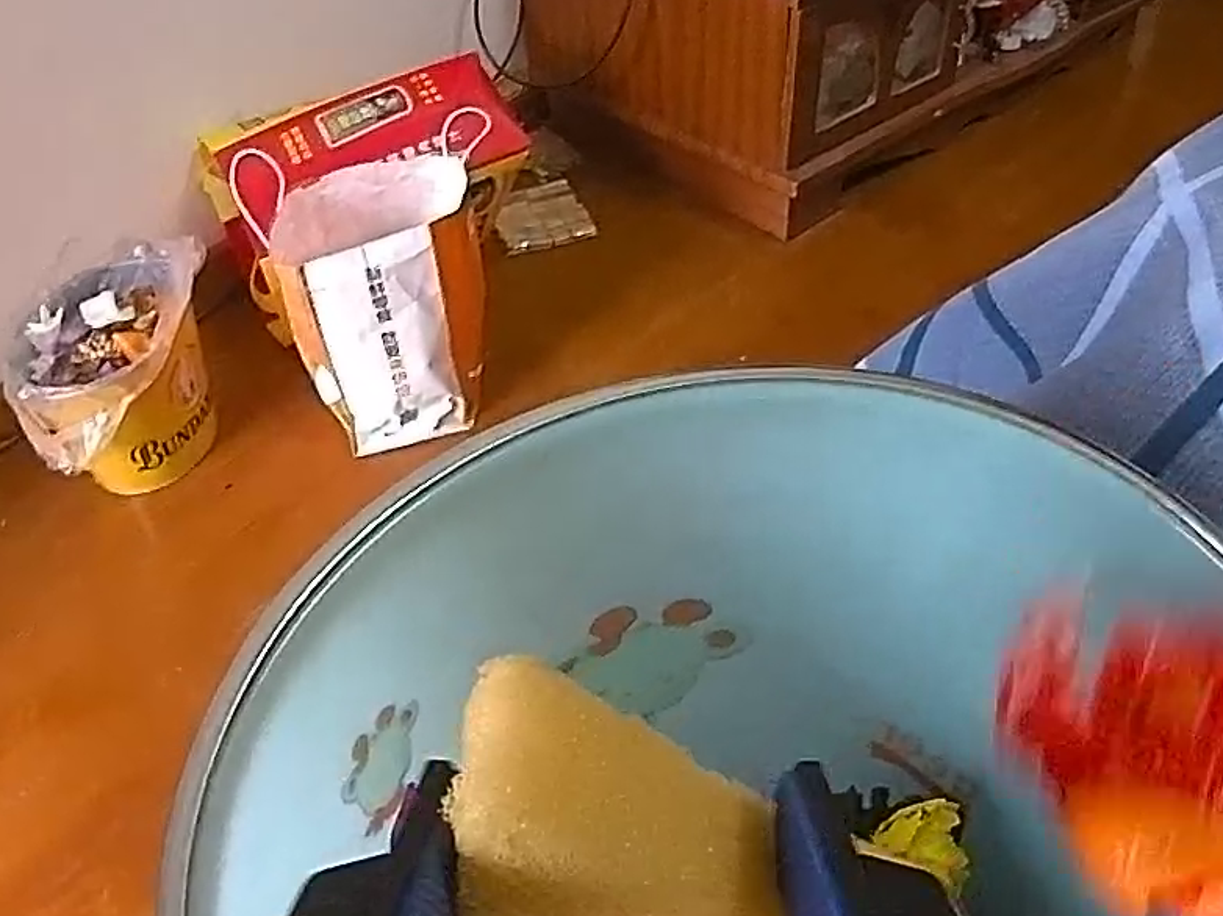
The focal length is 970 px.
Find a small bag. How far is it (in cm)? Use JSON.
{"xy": [371, 254], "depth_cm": 83.0}
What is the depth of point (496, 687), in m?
0.110
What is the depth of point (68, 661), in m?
0.849
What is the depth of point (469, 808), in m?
0.099
